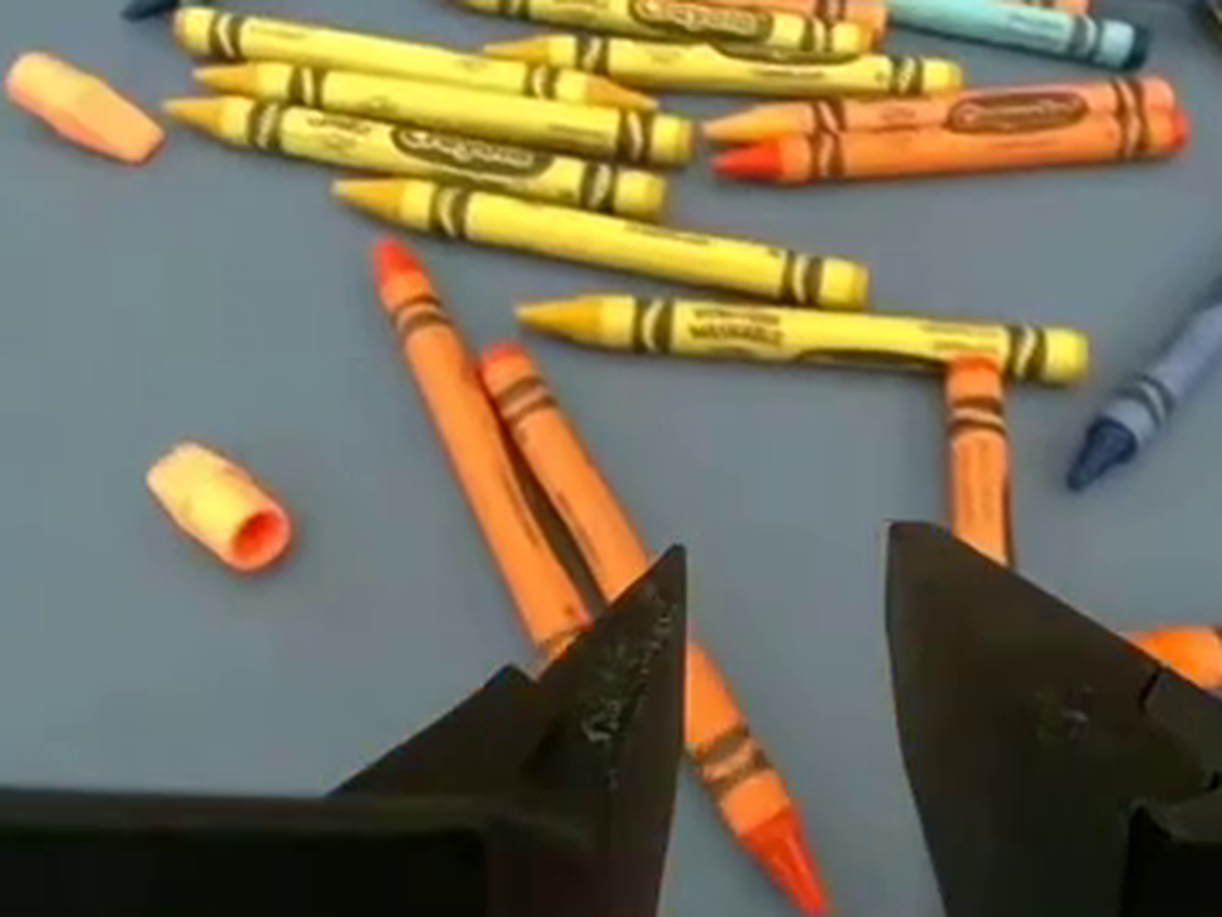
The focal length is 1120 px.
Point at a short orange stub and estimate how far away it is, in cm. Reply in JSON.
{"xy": [217, 506], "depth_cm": 15.2}
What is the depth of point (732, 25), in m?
0.22
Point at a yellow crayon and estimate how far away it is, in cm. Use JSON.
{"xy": [485, 218], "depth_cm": 18.9}
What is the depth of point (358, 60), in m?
0.21
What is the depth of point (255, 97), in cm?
20.3
